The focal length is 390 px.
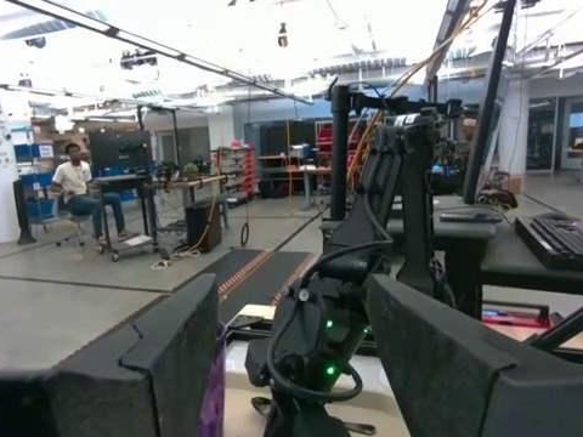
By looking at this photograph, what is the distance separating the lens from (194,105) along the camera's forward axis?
5706 millimetres

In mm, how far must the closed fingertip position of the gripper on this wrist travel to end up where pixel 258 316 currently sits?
814

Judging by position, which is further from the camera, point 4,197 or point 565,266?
point 4,197

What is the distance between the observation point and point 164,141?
18.385 feet

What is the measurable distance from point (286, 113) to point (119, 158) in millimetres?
2590

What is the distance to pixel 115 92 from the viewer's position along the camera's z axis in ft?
18.034

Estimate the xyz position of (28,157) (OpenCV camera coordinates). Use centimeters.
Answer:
(-370.8, -86.6, 522.3)

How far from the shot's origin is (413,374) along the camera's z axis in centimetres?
8.5

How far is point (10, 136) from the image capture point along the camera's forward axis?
498.6 centimetres

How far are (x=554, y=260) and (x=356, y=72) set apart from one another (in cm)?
534.1

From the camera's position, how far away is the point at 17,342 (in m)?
2.494

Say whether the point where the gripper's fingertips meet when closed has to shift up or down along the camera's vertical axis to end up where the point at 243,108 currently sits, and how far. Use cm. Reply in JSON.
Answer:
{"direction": "up", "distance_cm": 164.8}

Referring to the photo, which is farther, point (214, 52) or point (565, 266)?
point (214, 52)

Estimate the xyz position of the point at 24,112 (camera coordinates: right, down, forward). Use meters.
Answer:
(-3.754, -1.499, 5.212)

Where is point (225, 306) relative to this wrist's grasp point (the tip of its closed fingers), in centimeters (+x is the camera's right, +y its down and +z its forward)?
(-50.4, 64.3, 281.7)

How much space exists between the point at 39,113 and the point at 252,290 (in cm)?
450.1

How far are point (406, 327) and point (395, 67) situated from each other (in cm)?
618.0

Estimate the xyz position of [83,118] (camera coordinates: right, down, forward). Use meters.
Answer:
(-3.057, -1.471, 5.518)

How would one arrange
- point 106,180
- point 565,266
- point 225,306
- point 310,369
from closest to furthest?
point 310,369 → point 565,266 → point 225,306 → point 106,180

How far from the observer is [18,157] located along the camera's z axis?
5.159 meters

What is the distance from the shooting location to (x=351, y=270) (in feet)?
1.427

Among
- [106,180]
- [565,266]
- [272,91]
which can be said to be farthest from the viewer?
[272,91]

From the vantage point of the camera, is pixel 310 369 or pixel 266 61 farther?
pixel 266 61

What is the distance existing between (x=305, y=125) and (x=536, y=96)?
301.5cm

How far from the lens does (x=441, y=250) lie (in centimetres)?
104.1

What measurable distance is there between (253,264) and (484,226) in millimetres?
3003

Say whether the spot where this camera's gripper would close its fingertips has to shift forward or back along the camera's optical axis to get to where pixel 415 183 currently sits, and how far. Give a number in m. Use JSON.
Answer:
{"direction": "forward", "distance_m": 0.419}
